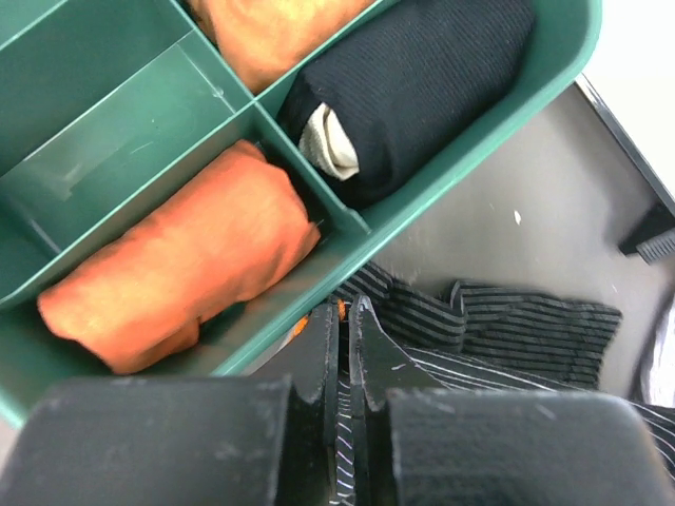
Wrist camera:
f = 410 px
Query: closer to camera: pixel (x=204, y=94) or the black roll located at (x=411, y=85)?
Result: the black roll located at (x=411, y=85)
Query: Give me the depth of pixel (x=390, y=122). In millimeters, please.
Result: ~150 mm
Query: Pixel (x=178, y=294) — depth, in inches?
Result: ~5.7 in
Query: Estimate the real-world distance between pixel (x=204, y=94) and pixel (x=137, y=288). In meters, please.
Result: ~0.105 m
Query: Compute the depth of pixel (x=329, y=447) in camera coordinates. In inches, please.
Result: ~2.4 in
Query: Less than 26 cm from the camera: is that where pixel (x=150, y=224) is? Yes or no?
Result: yes
